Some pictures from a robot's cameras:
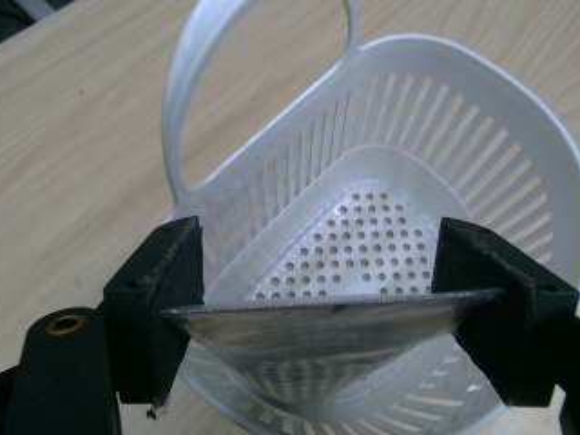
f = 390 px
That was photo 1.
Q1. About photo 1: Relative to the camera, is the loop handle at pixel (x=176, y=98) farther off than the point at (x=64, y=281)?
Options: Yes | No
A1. No

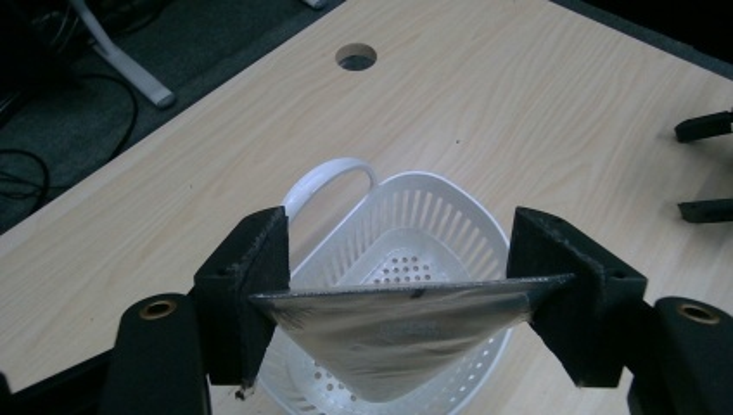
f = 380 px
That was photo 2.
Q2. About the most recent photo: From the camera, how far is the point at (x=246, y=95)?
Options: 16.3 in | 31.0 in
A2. 16.3 in

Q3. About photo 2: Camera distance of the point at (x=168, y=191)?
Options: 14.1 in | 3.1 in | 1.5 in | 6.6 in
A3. 14.1 in

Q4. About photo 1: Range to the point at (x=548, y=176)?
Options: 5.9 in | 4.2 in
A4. 5.9 in

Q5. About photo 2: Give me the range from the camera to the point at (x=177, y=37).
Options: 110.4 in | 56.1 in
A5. 56.1 in

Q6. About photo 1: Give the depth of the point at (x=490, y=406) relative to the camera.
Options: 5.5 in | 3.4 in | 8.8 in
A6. 3.4 in

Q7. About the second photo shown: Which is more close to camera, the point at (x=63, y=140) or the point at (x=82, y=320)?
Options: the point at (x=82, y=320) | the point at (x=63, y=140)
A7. the point at (x=82, y=320)

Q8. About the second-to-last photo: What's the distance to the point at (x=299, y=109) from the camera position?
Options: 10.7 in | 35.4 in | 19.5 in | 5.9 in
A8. 5.9 in

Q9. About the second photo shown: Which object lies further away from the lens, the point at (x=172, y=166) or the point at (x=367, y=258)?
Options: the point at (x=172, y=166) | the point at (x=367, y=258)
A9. the point at (x=172, y=166)

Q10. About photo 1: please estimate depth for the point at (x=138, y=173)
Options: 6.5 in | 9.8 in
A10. 9.8 in

